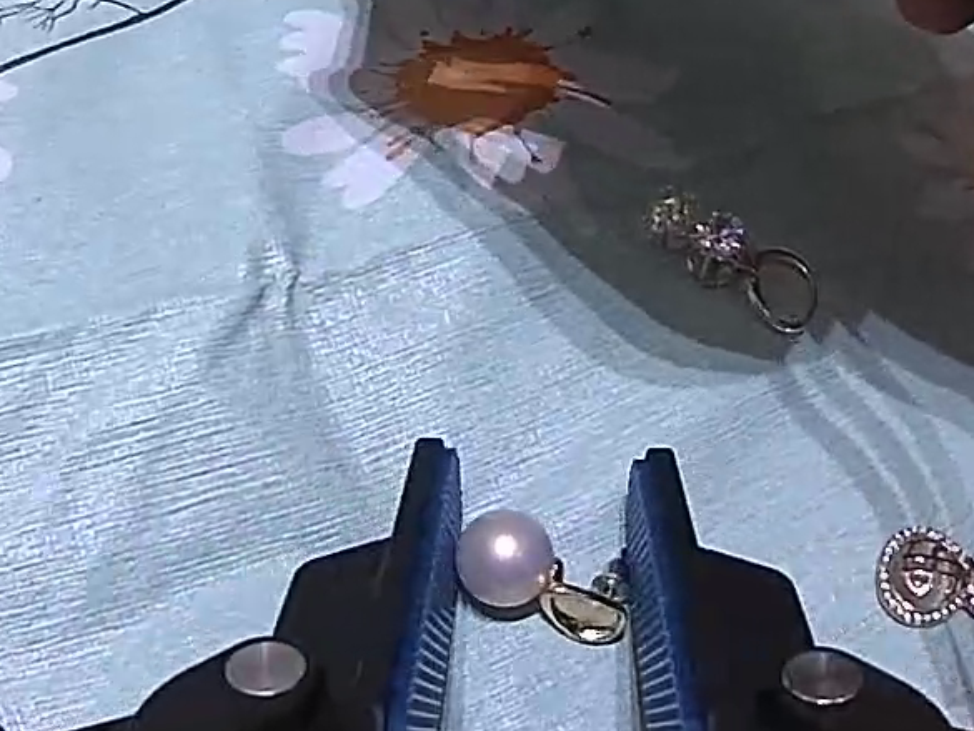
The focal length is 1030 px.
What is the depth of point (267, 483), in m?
0.112
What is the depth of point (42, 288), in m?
0.123
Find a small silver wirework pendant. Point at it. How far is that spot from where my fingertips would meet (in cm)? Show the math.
Where the fingertips would meet: at (537, 494), depth ≈ 13.1 cm
Small silver wirework pendant: at (720, 250), depth ≈ 14.8 cm
Forward = object depth - fingertip depth = 14.8 - 13.1 = 1.7 cm
Right of the fingertips ≈ 2.6 cm
Down from the fingertips ≈ -3.1 cm
Distance = sqrt(forward^2 + right^2 + down^2) = sqrt(1.7^2 + 2.6^2 + (-3.1)^2) = 4.4 cm
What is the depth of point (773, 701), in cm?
7.7
